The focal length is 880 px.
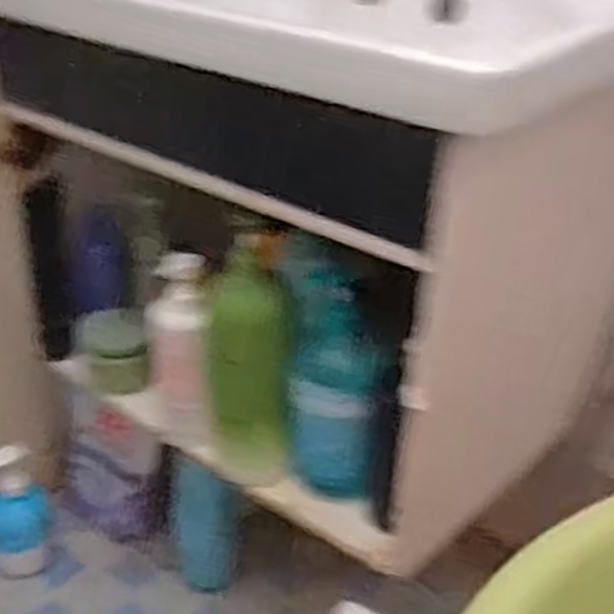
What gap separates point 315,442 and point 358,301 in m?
0.149

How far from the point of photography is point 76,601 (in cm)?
112.0

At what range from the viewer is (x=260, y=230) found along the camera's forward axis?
753 millimetres

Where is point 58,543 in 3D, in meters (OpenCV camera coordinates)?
(-0.341, 0.325, 1.147)

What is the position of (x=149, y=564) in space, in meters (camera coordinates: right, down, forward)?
(-0.219, 0.358, 1.172)

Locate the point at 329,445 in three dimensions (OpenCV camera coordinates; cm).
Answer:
(2.0, 13.0, 81.1)

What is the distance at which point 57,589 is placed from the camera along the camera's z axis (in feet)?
3.699

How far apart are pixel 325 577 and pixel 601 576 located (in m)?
0.729

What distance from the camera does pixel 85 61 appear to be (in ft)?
2.831

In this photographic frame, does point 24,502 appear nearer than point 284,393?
No

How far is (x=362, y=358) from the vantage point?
2.538ft

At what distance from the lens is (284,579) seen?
1149 mm

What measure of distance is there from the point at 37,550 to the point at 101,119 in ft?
1.965

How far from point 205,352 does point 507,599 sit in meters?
0.487

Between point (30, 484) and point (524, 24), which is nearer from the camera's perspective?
point (524, 24)

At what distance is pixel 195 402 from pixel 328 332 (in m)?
0.183

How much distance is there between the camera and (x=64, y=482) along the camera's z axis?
1.189 meters

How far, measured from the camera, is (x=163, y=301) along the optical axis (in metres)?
0.854

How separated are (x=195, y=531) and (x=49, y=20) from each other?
0.636 m

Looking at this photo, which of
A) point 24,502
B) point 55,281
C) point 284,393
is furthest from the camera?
point 24,502

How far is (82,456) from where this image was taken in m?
1.211

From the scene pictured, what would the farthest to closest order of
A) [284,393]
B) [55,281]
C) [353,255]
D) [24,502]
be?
[24,502] > [55,281] > [284,393] > [353,255]
